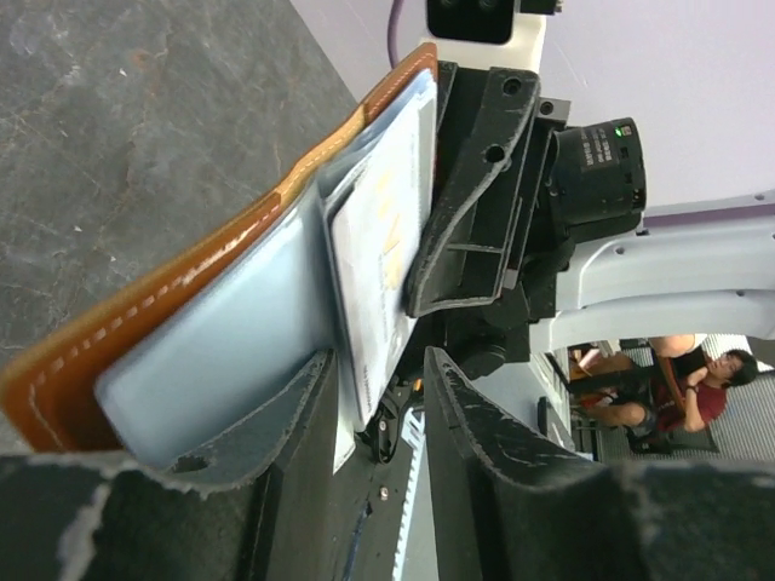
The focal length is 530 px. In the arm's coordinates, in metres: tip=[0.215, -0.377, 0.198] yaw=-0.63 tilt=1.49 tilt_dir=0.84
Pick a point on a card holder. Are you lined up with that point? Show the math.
Card holder: pixel (44, 386)
Where the gripper would land, going straight down: (361, 363)
Gap right in the picture ≈ -0.079 m
Gap up in the picture ≈ -0.033 m
Picture right, in the arm's axes = (cos(yaw), sin(yaw)) = (cos(-0.63), sin(-0.63)) = (0.808, -0.589)
Picture up, in the arm's axes = (-sin(yaw), cos(yaw)) = (0.589, 0.808)
Move = gap right × picture right + gap up × picture up = -0.079 × (0.808, -0.589) + (-0.033) × (0.589, 0.808) = (-0.083, 0.020) m
Target = tip + move = (0.215, -0.377) + (-0.083, 0.020) = (0.132, -0.357) m
Length of the move = √((-0.083)² + 0.020²) = 0.085 m
Lined up (within 0.02 m)? 0.085 ≥ 0.02, so no
